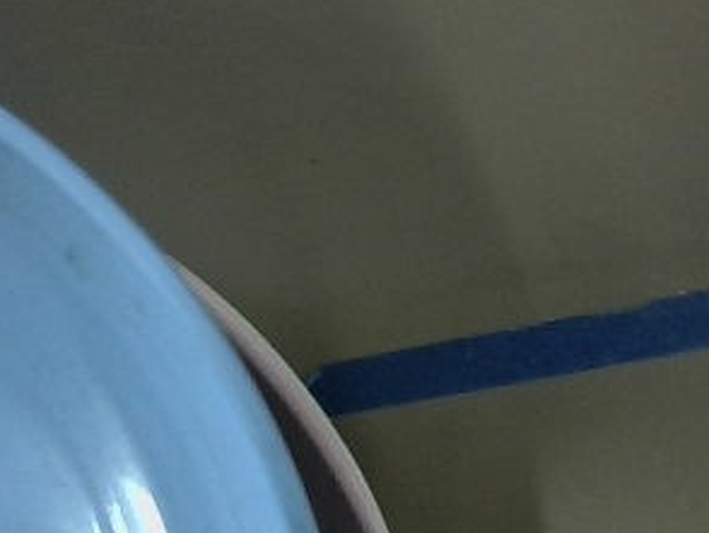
viewer distance to the surface at column 640, row 114: 20.1 cm
depth reading for the surface at column 97, row 317: 17.3 cm
measured depth of the surface at column 184, row 305: 15.8 cm
camera-to-surface at column 536, row 360 distance: 20.4 cm
